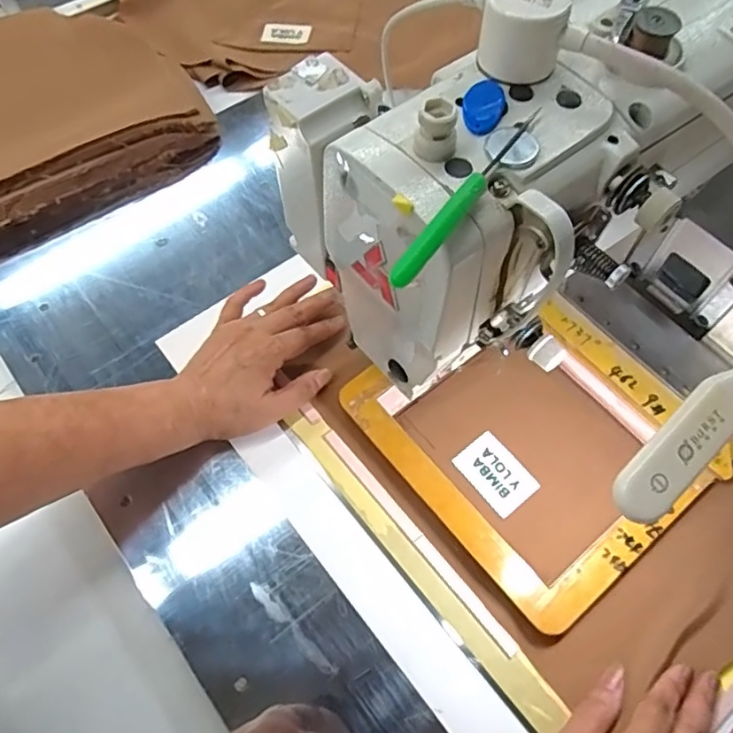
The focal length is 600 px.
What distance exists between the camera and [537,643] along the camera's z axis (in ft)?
1.35

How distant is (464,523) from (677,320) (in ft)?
0.83

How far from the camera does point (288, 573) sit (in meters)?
0.44

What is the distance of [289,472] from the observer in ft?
1.55

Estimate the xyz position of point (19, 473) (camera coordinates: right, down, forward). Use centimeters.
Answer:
(-20.2, 6.2, 35.0)

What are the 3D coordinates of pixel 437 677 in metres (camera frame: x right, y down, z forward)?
(0.048, 0.210, 0.398)

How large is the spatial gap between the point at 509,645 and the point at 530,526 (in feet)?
0.28

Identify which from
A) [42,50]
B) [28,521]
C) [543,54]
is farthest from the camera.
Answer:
[42,50]

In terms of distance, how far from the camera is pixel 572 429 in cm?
47.3

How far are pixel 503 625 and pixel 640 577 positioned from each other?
0.354ft

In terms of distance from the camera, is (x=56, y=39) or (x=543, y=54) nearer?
(x=543, y=54)

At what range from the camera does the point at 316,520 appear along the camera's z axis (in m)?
0.46

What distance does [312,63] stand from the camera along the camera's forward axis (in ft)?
1.03

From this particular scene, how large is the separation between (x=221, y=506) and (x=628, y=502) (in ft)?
0.98

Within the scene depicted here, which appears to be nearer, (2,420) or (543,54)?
(543,54)

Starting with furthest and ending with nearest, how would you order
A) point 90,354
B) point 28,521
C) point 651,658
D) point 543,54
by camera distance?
1. point 90,354
2. point 28,521
3. point 651,658
4. point 543,54

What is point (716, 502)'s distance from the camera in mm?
452

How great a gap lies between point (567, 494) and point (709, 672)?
0.476 feet

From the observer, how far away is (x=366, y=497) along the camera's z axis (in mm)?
464

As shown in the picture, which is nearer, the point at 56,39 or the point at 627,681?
the point at 627,681

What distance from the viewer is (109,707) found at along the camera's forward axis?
0.41 m

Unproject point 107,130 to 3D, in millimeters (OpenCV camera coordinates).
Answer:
(-252, -230, 589)

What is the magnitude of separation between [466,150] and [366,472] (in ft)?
0.91
